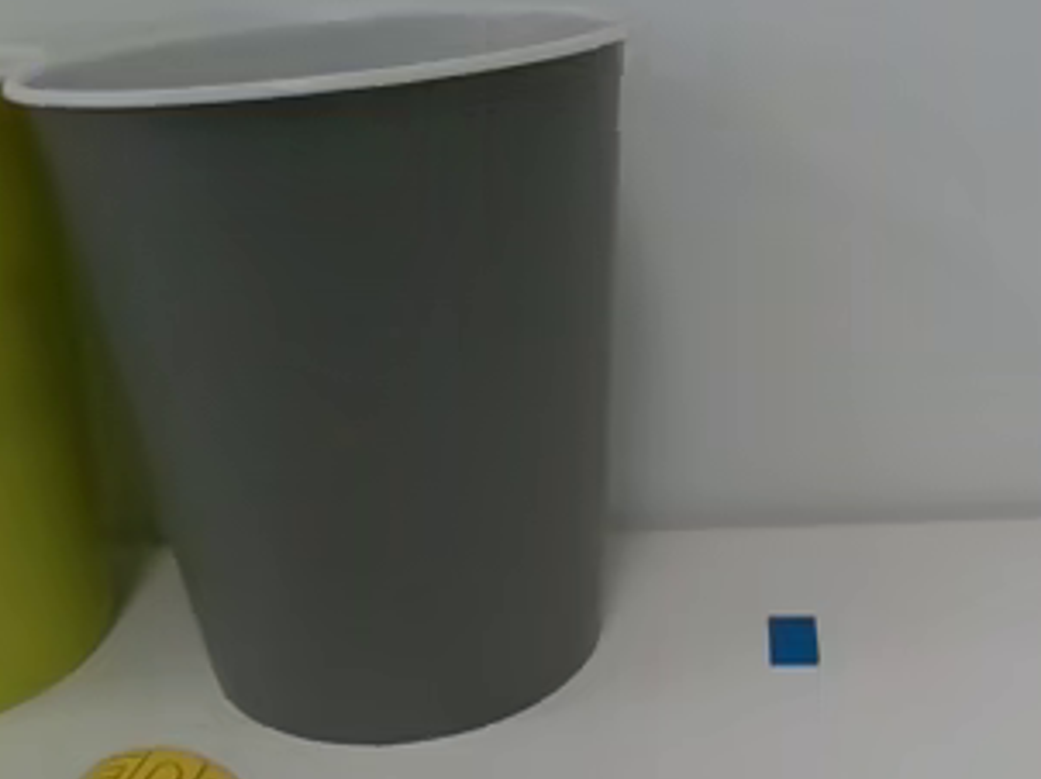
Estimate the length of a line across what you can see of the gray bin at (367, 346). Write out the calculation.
Real size ≈ 28.4 cm
Edges: (313, 24), (378, 741)
Size in the image = √((378 - 313)² + (741 - 24)²) = 720 px
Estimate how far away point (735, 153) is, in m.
0.557
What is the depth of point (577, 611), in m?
0.512
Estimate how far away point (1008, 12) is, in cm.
52.4
